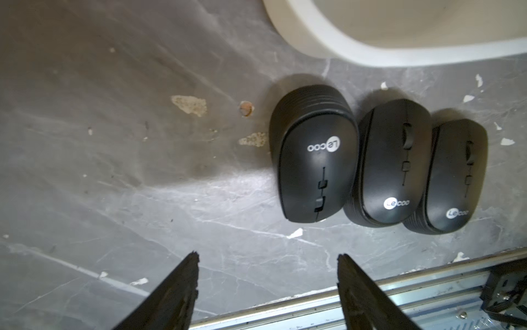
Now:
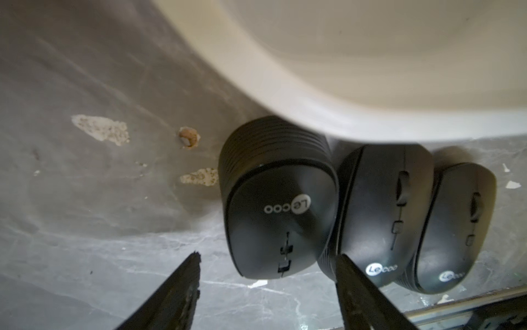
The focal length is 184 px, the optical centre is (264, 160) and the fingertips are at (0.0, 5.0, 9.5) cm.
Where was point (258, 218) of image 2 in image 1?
[303, 155]
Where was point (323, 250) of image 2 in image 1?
[348, 194]
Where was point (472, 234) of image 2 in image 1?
[469, 174]
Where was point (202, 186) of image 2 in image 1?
[254, 147]
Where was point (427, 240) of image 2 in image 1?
[433, 183]
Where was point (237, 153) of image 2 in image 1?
[284, 113]
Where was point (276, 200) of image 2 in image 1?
[316, 141]
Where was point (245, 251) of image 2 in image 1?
[291, 189]
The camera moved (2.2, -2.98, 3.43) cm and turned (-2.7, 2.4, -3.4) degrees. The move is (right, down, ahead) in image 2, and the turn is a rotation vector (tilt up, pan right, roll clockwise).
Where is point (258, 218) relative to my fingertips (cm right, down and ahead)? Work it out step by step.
In image 1: (303, 155)
Lens distortion: small
With the camera's turn undone = (303, 155) rotated by (2.7, -2.4, 3.4) degrees = (296, 148)
Disparity in y = 148 - 218 = -70 px
Pixels from centre = 148 - 160 = -12 px
Depth = (focal length * move down - pixels from centre * move ahead) / disparity = (184 * (-2.98) - (-12) * 3.43) / (-70) = (-548.32 - (-41.16)) / (-70) = -507.16 / (-70) = 7.2 cm
Right of the camera: about -0.3 cm
Down from the camera: about 2.1 cm
Offset = (right, down, depth) - fingertips = (-0.3, 2.1, 7.2) - (0.0, 5.0, 9.5) = (-0.3, -2.9, -2.3) cm
Would the fingertips close on that exact spot? no
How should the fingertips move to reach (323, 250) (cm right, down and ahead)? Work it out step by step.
In image 1: (348, 194)
Lens distortion: small
With the camera's turn undone = (348, 194) rotated by (2.7, -2.4, 3.4) degrees = (336, 189)
Disparity in y = 189 - 250 = -61 px
Pixels from centre = 189 - 160 = 29 px
Depth = (focal length * move down - pixels from centre * move ahead) / disparity = (184 * (-2.98) - 29 * 3.43) / (-61) = (-548.32 - 99.47) / (-61) = -647.79 / (-61) = 10.6 cm
Right of the camera: about 3.4 cm
Down from the camera: about 4.9 cm
Offset = (right, down, depth) - fingertips = (3.4, 4.9, 10.6) - (0.0, 5.0, 9.5) = (3.4, -0.1, 1.1) cm
Would the fingertips close on that exact spot? maybe
